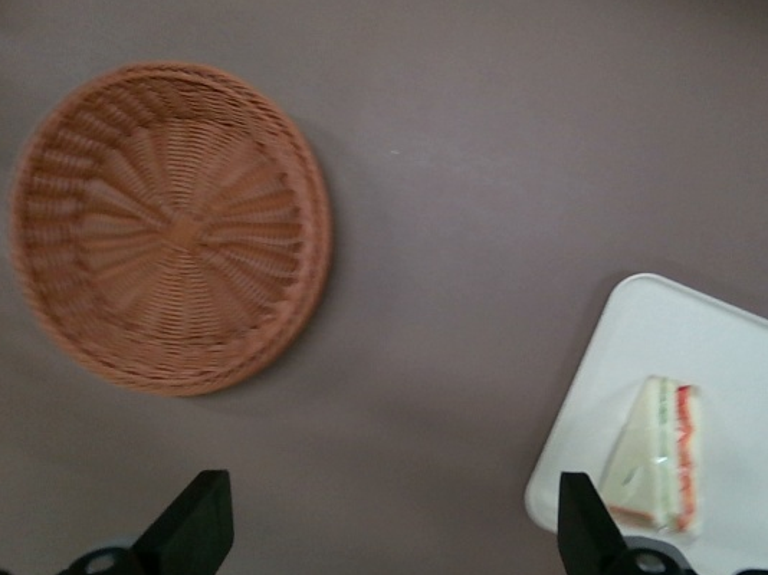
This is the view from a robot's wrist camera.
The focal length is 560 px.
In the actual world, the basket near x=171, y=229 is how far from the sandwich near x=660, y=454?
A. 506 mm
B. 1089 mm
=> A
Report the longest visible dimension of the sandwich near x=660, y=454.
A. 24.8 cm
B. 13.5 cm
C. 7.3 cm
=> B
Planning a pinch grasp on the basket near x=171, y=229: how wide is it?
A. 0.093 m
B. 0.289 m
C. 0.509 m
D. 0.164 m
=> B
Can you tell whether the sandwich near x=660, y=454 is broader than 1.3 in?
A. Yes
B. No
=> A
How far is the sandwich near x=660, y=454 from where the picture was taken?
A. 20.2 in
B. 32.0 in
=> A
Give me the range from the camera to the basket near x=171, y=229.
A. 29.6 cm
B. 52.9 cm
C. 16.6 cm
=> B
